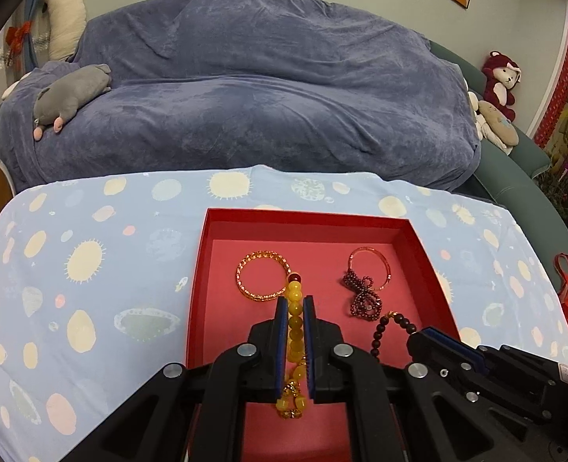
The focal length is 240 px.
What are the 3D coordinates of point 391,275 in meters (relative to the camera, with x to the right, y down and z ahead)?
(0.131, 0.054, 0.270)

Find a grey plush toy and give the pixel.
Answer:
(70, 94)

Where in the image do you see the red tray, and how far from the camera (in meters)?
(306,222), 0.265 meters

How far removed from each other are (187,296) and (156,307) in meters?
0.034

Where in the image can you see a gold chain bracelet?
[261, 276]

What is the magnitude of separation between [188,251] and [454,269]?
0.362 metres

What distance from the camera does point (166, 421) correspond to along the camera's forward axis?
4.3 centimetres

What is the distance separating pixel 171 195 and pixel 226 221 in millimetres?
125

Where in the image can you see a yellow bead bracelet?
(294, 327)

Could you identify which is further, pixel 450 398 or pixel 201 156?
pixel 201 156

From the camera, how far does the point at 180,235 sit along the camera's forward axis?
272 millimetres

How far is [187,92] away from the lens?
737mm

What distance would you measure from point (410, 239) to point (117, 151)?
0.831 m

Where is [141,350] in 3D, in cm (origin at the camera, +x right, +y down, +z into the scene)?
(-13.4, 10.8, 17.7)

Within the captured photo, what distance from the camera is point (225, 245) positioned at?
269 mm

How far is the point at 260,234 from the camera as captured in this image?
27.3cm

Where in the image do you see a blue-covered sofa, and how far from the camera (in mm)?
(255,102), 708 mm

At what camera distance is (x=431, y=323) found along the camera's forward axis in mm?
212

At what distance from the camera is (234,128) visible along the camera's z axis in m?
0.686

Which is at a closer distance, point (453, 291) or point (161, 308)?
point (161, 308)

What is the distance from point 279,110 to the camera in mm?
706

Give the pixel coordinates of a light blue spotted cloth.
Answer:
(78, 299)

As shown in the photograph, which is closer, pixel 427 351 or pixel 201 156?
pixel 427 351
